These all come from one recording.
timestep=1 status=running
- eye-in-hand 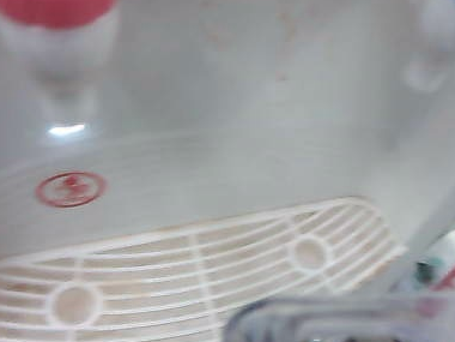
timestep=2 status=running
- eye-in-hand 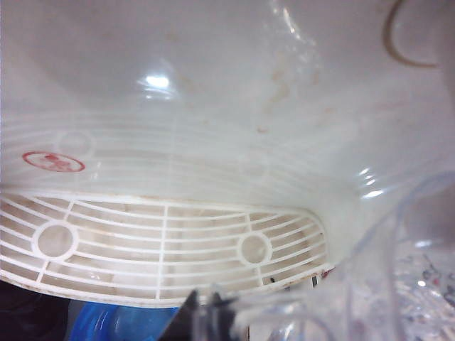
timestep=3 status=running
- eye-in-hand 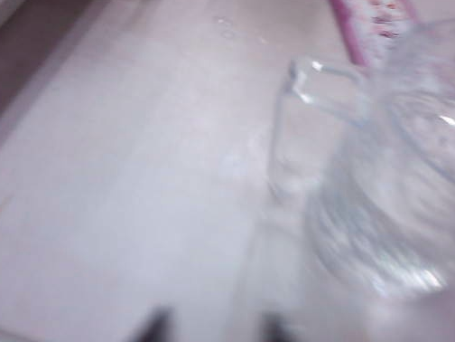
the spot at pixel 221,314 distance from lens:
176 millimeters
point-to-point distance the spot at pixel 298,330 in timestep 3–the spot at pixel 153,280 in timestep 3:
65 millimeters
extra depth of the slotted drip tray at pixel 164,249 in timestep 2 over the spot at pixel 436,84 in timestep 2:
115 millimeters
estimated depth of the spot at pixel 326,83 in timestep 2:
90 millimeters
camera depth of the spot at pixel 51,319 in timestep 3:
171 millimeters
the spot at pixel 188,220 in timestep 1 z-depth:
290 millimeters
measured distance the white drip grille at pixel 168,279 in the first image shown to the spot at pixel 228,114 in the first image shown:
99 millimeters
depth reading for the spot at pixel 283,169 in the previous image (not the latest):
154 millimeters
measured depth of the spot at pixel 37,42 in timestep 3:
233 millimeters
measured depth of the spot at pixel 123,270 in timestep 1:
279 millimeters
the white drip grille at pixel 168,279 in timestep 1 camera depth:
280 millimeters
